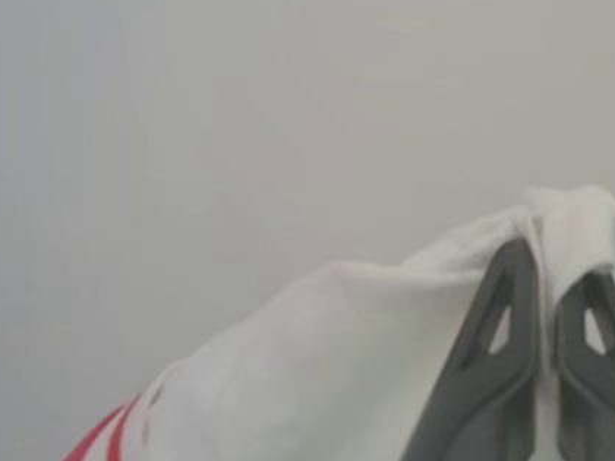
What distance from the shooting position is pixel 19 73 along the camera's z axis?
492mm

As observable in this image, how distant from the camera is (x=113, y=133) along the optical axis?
482mm

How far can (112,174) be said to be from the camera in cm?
49.2

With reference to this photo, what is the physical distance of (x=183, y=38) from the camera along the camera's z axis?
0.444 meters

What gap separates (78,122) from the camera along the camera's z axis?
19.15 inches

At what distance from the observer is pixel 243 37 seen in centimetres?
42.9

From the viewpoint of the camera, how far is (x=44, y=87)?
1.602ft
